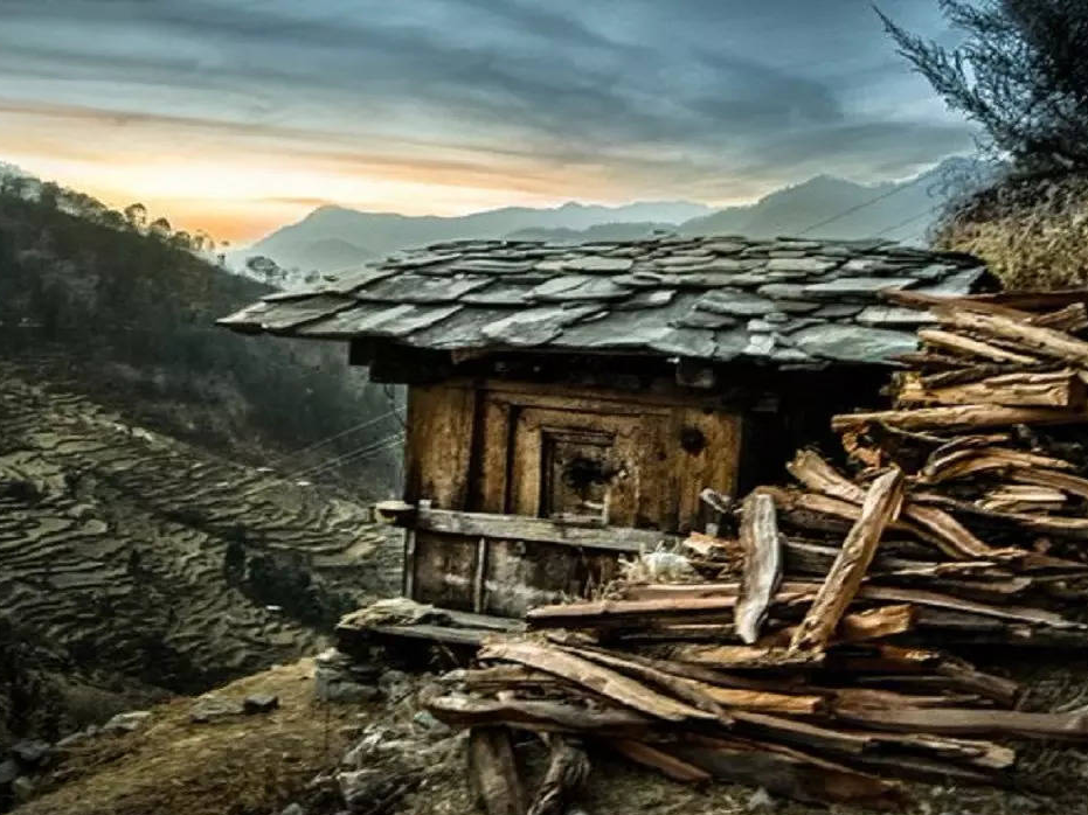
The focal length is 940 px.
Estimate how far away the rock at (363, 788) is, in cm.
435.2
